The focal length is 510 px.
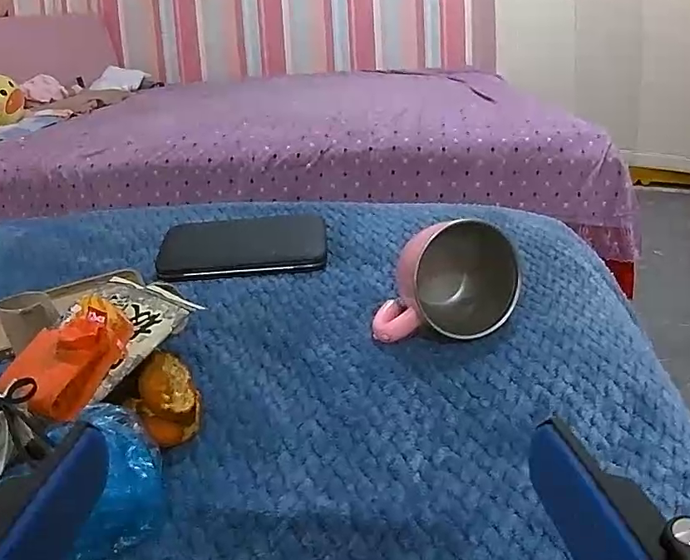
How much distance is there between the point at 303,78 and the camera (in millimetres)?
2220

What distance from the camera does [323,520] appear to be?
0.216 meters

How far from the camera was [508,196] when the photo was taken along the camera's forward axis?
1021 millimetres

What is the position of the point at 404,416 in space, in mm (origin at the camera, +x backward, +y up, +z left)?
(-278, -76, -34)

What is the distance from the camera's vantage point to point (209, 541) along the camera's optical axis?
8.05 inches

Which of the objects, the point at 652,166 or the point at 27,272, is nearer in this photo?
the point at 27,272

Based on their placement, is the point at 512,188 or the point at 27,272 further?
the point at 512,188

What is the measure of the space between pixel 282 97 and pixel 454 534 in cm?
160.7

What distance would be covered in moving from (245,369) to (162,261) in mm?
165

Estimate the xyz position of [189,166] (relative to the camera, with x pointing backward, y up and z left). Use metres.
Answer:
(-1.053, 0.245, 0.334)

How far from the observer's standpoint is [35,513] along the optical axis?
70mm

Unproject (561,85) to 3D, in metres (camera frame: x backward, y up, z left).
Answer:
(-2.151, 0.908, -1.033)

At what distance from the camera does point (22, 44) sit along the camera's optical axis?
1.903 meters

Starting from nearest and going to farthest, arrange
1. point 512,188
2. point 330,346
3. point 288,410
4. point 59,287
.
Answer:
point 288,410
point 330,346
point 59,287
point 512,188

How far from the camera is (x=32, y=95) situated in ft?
6.026

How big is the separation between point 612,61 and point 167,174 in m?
2.122

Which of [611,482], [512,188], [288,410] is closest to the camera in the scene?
[611,482]

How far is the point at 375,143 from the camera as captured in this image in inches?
40.39

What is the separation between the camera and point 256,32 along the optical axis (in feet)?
8.857

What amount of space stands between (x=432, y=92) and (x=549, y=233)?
1.235 metres

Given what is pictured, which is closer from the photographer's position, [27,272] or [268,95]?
[27,272]

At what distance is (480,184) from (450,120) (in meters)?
0.190

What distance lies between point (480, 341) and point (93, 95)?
94.16 inches
